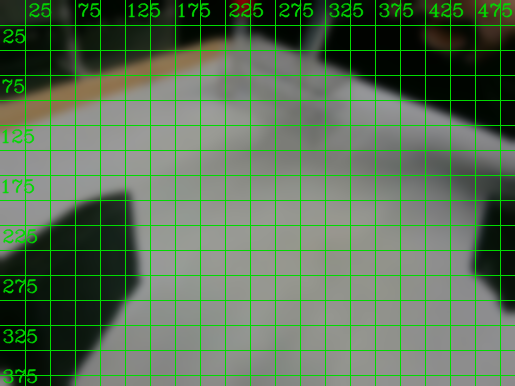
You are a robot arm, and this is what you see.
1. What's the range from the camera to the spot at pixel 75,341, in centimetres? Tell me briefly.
6.7 centimetres or so.
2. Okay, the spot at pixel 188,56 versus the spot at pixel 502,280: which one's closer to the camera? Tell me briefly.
Looks like the spot at pixel 502,280.
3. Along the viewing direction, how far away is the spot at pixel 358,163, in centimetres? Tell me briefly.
About 41.2 centimetres.
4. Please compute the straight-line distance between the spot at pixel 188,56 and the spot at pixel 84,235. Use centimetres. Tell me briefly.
They're about 61.2 centimetres apart.
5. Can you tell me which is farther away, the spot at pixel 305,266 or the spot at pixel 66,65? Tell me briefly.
Looks like the spot at pixel 66,65.
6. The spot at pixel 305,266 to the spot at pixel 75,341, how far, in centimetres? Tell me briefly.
Best guess: 23.8 centimetres.
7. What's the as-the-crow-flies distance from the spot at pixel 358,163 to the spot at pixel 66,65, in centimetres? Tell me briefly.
About 178.2 centimetres.
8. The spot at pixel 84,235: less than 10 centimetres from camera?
yes
